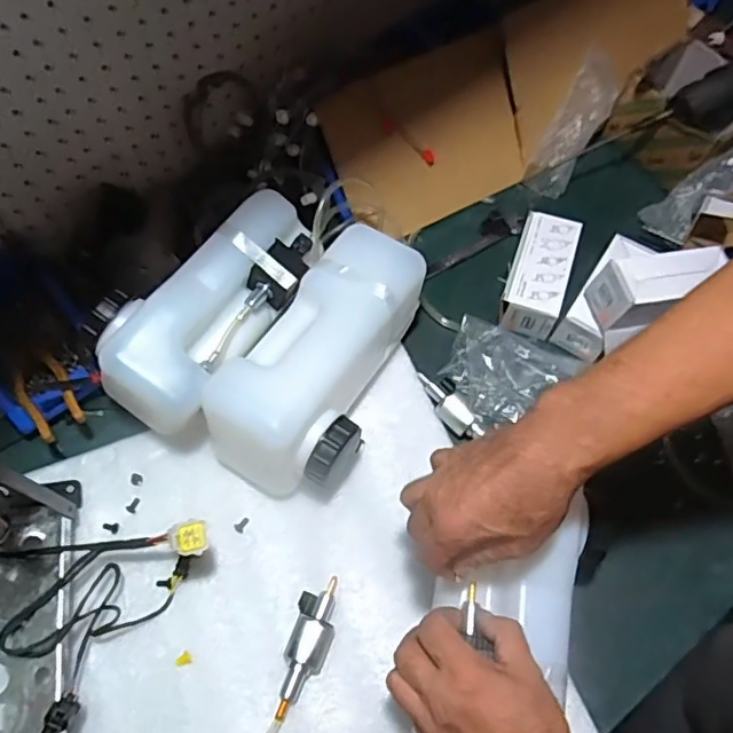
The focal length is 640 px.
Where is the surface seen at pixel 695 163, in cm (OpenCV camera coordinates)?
(38.2, -23.6, 77.6)

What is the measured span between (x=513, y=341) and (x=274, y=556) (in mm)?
336

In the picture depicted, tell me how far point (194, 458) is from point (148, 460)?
4.8 centimetres

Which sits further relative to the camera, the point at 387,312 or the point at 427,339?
the point at 427,339

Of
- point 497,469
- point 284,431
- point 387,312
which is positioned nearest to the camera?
point 497,469

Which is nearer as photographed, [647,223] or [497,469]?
[497,469]

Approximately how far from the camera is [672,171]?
2.667 ft

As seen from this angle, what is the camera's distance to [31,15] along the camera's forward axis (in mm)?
537

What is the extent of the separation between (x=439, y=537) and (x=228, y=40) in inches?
22.36

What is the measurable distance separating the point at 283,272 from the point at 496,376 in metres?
0.250

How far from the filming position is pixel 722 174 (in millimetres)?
741

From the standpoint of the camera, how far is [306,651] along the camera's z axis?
0.544 metres

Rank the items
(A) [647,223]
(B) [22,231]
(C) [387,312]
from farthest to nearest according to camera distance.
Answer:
(A) [647,223], (B) [22,231], (C) [387,312]

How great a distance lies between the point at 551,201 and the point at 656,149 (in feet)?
0.457

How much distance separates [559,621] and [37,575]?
449 mm

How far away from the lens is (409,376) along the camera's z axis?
700mm

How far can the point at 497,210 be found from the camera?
2.633 ft

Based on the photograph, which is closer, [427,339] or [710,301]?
[710,301]

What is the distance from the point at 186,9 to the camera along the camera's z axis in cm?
63.6

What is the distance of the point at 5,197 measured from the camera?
64.1cm

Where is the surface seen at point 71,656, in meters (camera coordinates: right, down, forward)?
(-0.262, 0.258, 0.547)

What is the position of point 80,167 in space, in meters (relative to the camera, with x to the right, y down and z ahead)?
(-0.307, -0.213, 0.679)

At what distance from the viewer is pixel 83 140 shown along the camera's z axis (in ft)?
2.158
